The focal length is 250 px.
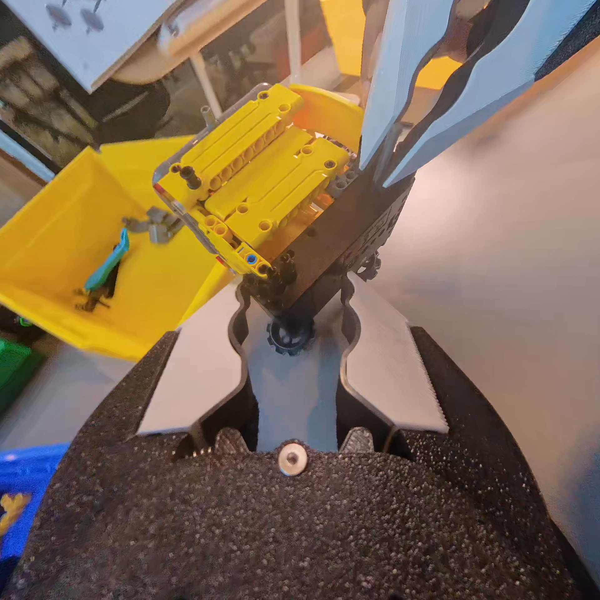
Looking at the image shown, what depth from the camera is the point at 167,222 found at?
36.7 centimetres

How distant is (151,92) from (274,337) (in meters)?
2.200

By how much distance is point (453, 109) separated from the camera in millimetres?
100

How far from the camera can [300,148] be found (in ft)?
0.457

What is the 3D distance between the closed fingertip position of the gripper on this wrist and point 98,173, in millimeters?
392

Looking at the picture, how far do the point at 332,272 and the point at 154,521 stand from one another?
0.110 meters

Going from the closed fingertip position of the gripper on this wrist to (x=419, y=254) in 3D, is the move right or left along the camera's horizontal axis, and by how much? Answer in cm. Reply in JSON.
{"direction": "right", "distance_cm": 10.9}

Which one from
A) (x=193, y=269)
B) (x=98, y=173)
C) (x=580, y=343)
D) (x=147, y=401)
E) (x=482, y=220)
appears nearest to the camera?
(x=147, y=401)

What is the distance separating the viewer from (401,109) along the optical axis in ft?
0.329

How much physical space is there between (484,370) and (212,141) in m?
0.222

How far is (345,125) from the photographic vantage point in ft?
0.488

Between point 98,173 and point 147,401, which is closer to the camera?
point 147,401

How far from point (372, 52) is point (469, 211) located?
0.548ft

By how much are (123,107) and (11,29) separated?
2.559 ft

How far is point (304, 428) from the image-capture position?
19.0cm

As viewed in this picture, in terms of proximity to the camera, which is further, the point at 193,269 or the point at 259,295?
the point at 193,269

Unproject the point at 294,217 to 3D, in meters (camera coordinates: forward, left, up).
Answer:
(0.135, 0.003, 0.044)

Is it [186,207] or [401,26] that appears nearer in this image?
[401,26]

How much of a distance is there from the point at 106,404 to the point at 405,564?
0.244 feet

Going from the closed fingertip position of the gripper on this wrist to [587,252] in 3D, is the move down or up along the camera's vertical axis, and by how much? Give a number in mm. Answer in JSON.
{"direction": "up", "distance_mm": 21}

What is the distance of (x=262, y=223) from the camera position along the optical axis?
0.412 feet

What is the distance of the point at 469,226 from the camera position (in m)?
0.227

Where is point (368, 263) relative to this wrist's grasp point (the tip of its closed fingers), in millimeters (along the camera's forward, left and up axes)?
(46, -54, 14)

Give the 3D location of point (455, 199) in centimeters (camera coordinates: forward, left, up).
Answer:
(24.5, -15.1, 9.8)

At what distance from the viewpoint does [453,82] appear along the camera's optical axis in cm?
10.3

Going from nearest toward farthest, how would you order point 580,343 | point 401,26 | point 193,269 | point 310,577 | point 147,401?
point 310,577 → point 147,401 → point 401,26 → point 580,343 → point 193,269

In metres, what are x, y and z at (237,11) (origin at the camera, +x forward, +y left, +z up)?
(0.255, 0.063, 0.292)
